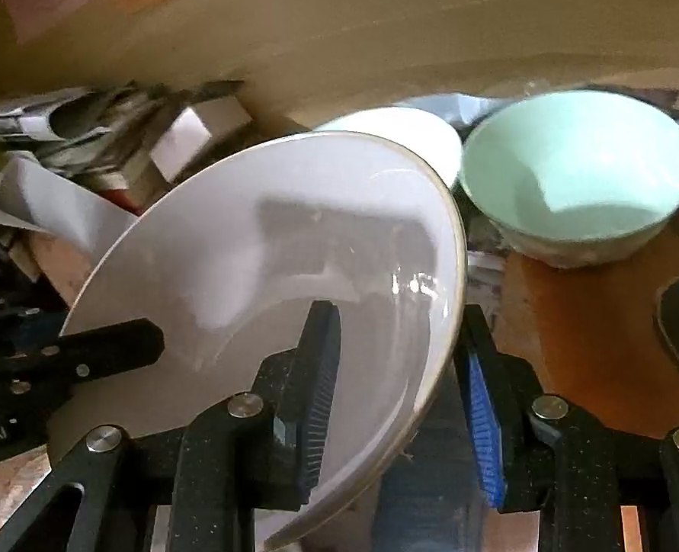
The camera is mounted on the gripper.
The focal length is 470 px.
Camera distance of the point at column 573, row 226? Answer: It's roughly 0.265 m from the lens.
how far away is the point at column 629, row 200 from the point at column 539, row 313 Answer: Approximately 0.100 m.
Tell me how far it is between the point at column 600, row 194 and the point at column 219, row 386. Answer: Somewhere around 0.250 m.
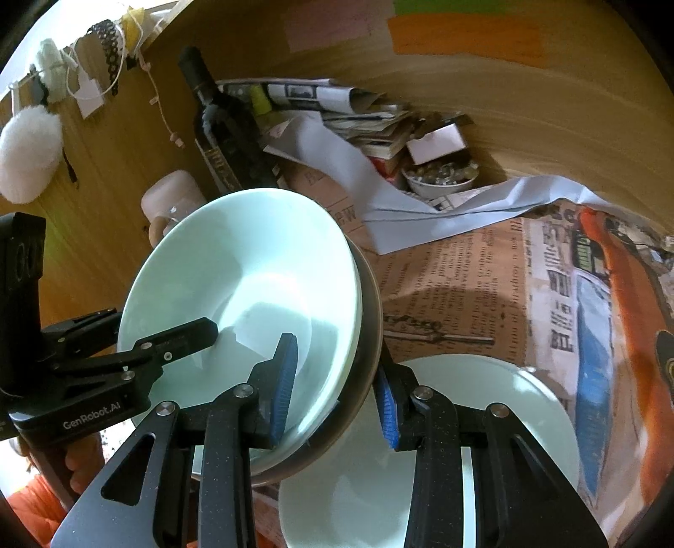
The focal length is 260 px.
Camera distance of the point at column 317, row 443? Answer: It's roughly 0.079 m from the lens.
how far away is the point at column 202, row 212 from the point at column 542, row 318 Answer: Approximately 0.282 m.
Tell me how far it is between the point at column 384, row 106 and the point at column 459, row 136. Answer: Somewhere around 0.106 m.
